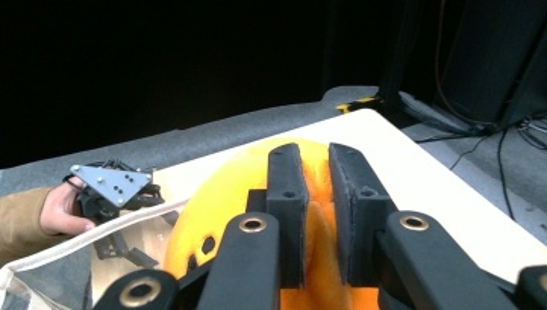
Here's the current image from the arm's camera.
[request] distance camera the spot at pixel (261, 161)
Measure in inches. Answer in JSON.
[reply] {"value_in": 4.9}
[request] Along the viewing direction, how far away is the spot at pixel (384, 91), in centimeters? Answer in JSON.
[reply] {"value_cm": 176.8}
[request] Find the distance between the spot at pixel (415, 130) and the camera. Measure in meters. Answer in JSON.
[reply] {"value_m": 1.752}
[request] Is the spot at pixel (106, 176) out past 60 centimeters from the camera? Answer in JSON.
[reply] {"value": false}
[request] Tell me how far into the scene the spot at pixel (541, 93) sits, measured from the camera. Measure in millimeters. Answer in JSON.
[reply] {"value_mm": 1573}
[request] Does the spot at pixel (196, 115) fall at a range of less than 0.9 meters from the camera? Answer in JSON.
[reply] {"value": false}
